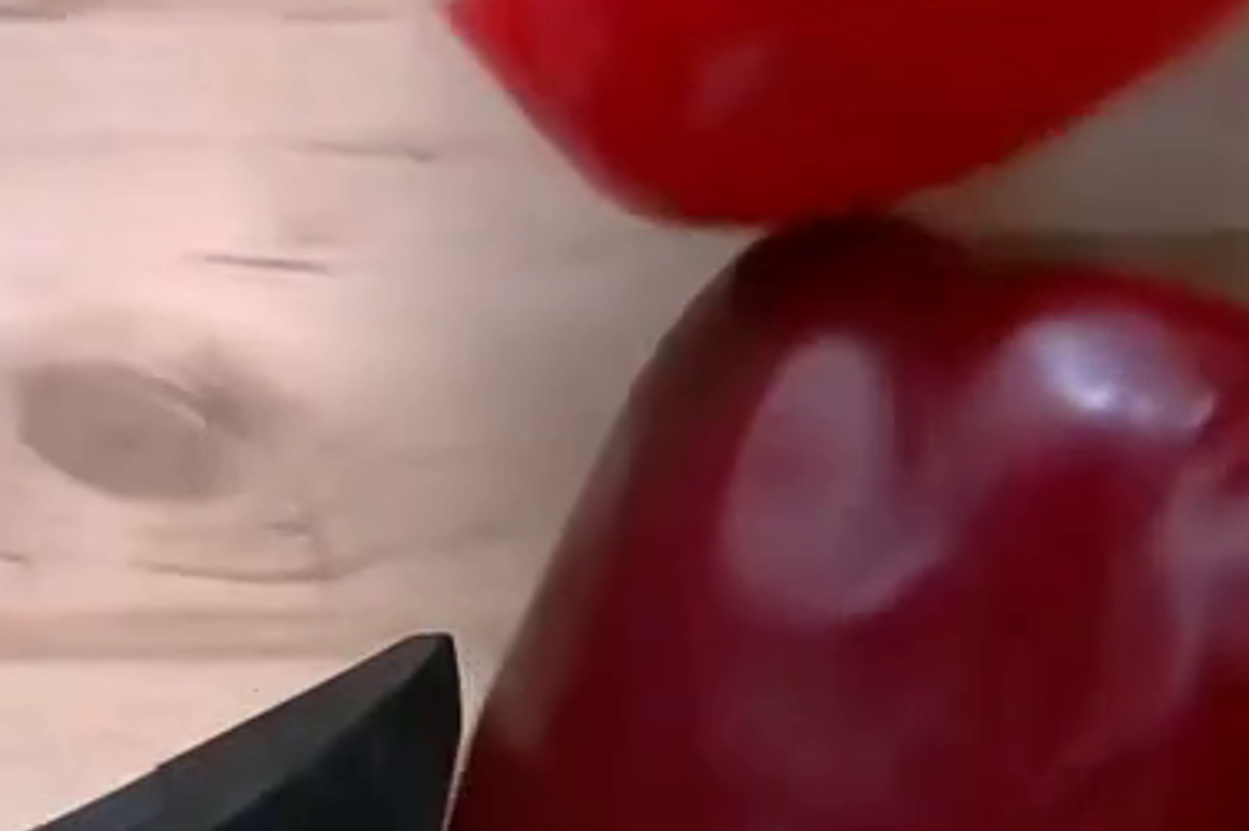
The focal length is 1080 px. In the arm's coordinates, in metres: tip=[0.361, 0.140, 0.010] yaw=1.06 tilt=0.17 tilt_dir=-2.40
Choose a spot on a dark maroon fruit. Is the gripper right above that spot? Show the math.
Dark maroon fruit: at (919, 660)
Going straight down, the gripper lands at: (858, 679)
Gap right in the image ≈ 0.006 m
Gap up in the image ≈ 0.018 m
Image right, in the arm's axes = (cos(yaw), sin(yaw)) = (cos(1.06), sin(1.06)) = (0.489, 0.872)
Image up, in the arm's axes = (-sin(yaw), cos(yaw)) = (-0.872, 0.489)
Move = gap right · image right + gap up · image up = 0.006 · (0.489, 0.872) + 0.018 · (-0.872, 0.489) = (-0.013, 0.014) m
New position = tip + move = (0.361, 0.140) + (-0.013, 0.014) = (0.348, 0.154) m
Length of the move = √((-0.013)² + 0.014²) = 0.019 m
Lined up (within 0.02 m)? 0.019 < 0.02, so yes
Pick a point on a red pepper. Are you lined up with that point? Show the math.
Red pepper: at (833, 31)
Going straight down, the gripper lands at: (858, 679)
Gap right in the image ≈ -0.001 m
Gap up in the image ≈ 0.058 m
Image right, in the arm's axes = (cos(yaw), sin(yaw)) = (cos(1.06), sin(1.06)) = (0.489, 0.872)
Image up, in the arm's axes = (-sin(yaw), cos(yaw)) = (-0.872, 0.489)
Move = gap right · image right + gap up · image up = -0.001 · (0.489, 0.872) + 0.058 · (-0.872, 0.489) = (-0.051, 0.027) m
New position = tip + move = (0.361, 0.140) + (-0.051, 0.027) = (0.310, 0.167) m
Length of the move = √((-0.051)² + 0.027²) = 0.058 m
Lined up (within 0.02 m)? 0.058 ≥ 0.02, so no
